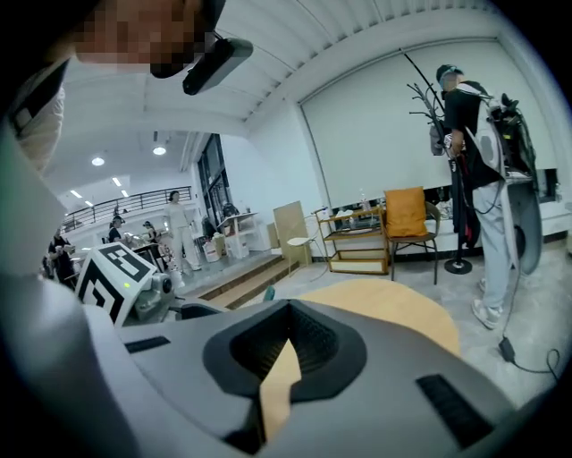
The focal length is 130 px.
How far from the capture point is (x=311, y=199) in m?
1.915

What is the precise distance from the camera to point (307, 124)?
180.8 cm

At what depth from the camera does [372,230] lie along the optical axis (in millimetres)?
1363

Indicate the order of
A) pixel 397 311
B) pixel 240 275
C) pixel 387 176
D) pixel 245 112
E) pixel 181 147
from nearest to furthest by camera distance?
pixel 397 311 → pixel 387 176 → pixel 240 275 → pixel 245 112 → pixel 181 147

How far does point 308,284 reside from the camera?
1.524 metres

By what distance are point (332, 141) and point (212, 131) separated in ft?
6.829

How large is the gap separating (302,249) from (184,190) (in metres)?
7.232

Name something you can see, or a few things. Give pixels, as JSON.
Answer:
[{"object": "backpack", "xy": [483, 153]}]

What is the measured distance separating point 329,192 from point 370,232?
887mm

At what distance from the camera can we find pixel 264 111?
192.9 centimetres

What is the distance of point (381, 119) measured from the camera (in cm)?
116.5

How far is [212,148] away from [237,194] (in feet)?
10.375

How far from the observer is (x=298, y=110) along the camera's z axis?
173.0cm

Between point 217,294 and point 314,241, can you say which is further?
point 314,241

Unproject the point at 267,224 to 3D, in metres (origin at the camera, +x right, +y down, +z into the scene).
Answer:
(-0.409, -0.148, 2.640)

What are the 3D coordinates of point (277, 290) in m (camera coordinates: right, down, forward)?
(-0.132, 0.692, 1.554)

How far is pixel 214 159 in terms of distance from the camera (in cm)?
439.0

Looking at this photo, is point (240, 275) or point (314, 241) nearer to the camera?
point (240, 275)
